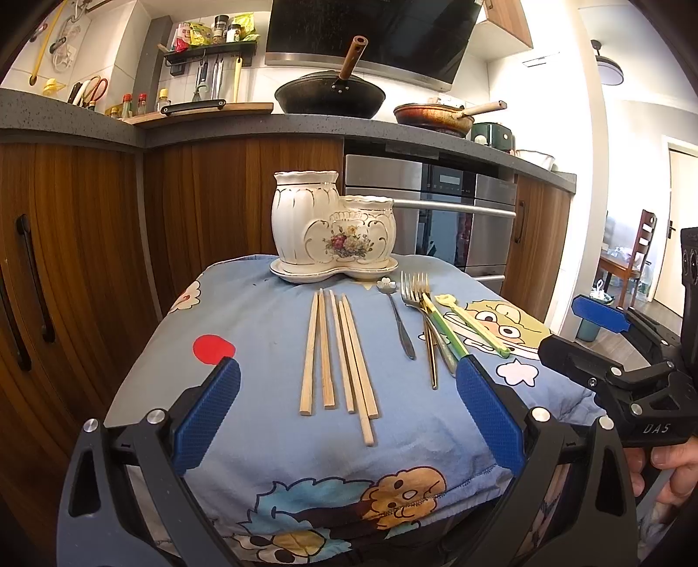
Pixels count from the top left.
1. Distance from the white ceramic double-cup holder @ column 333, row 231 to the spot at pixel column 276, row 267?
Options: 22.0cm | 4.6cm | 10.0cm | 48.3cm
10.0cm
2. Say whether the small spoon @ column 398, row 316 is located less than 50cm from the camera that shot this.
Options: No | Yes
Yes
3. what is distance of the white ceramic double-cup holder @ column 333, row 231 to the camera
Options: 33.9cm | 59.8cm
33.9cm
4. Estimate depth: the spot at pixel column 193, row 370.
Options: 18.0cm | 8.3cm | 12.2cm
18.0cm
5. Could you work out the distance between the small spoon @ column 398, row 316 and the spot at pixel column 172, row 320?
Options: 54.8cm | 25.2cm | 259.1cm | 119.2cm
25.2cm
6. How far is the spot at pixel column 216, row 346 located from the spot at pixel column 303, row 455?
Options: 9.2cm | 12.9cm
12.9cm
